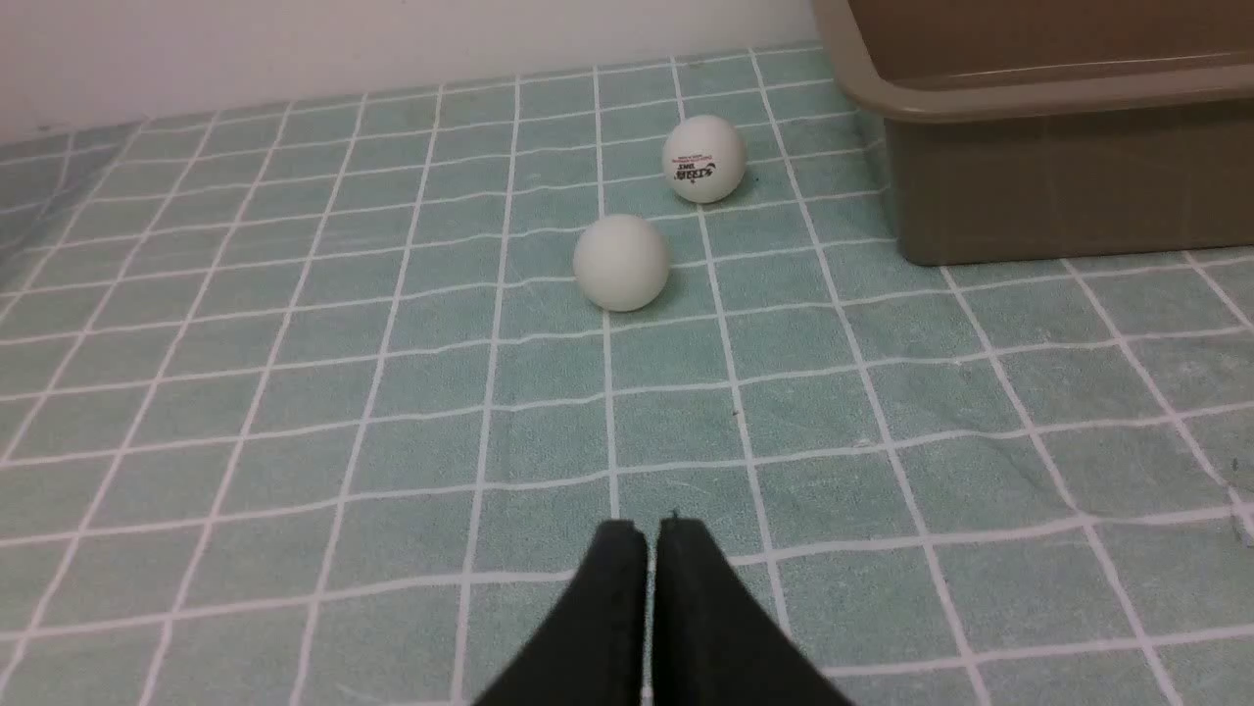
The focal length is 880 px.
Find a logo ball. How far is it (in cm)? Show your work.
Location: (704, 158)
Edge pixels: (698, 116), (709, 203)
Size in the image = sqrt((709 - 698)^2 + (203 - 116)^2) = 88 px
True size ≈ 4.0 cm
Depth = focal length * true size / size in the image = 880 * 4.0 / 88 = 40.0 cm
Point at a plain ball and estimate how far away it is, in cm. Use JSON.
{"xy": [622, 262], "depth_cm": 35.1}
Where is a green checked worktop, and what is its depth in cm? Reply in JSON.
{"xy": [294, 391], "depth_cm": 34.8}
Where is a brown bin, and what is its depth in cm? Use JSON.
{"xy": [1058, 186], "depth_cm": 33.3}
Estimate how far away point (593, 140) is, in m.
0.48
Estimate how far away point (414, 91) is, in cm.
54.6
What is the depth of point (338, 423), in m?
0.33
